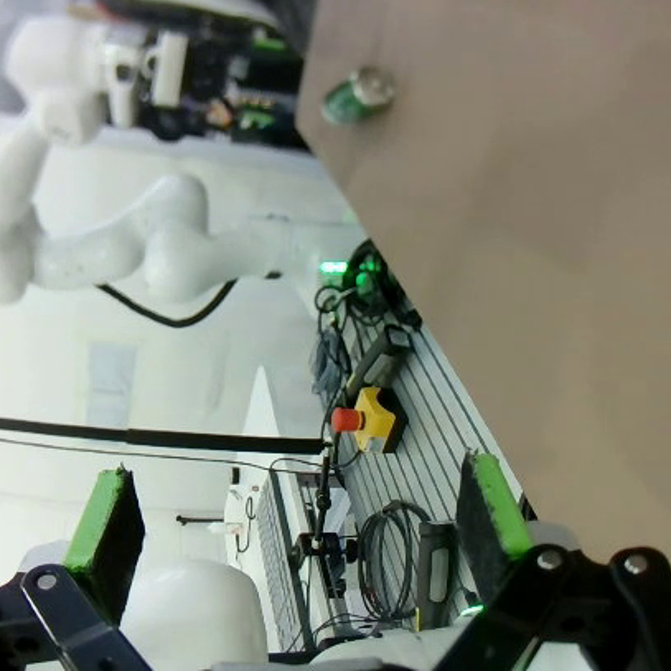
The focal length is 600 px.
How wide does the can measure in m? approx. 0.054 m
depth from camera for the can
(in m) approx. 0.696 m
